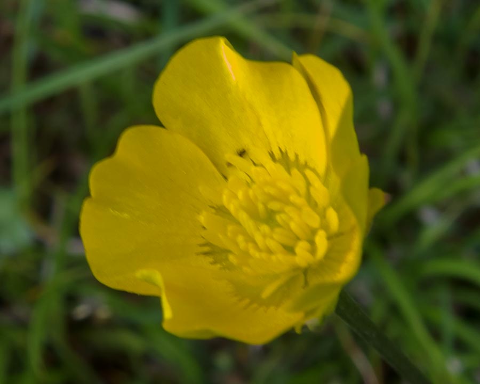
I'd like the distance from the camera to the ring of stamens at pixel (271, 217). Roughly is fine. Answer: 0.07 m.
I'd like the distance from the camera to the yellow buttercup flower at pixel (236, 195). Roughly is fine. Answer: 0.07 m.
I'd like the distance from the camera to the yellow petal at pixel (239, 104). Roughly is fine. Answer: 0.07 m.
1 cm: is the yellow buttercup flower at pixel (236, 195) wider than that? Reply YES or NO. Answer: YES.
